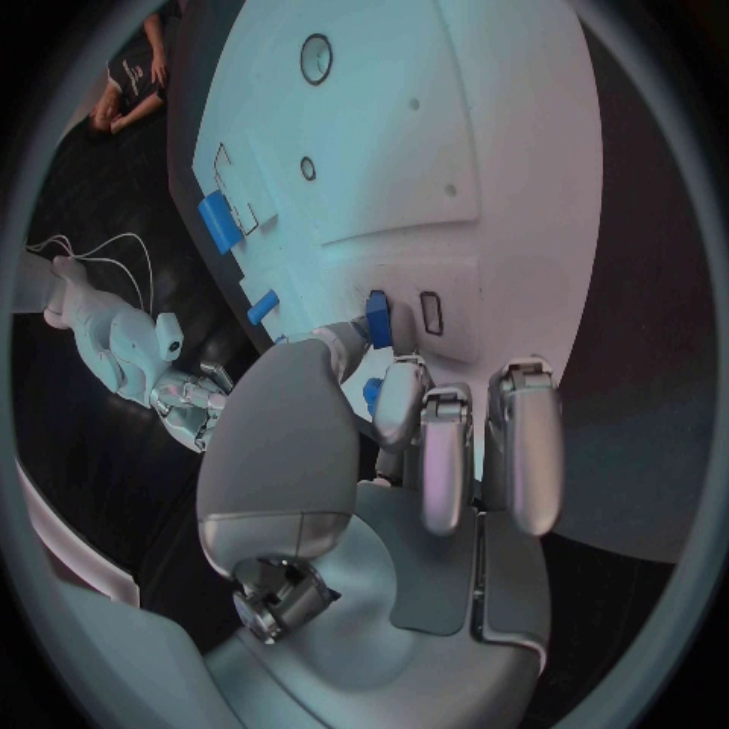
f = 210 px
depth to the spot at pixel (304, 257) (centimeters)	16.4
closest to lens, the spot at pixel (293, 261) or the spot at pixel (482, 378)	spot at pixel (482, 378)
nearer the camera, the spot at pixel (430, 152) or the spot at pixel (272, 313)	spot at pixel (430, 152)
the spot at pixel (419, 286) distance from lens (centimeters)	11.2
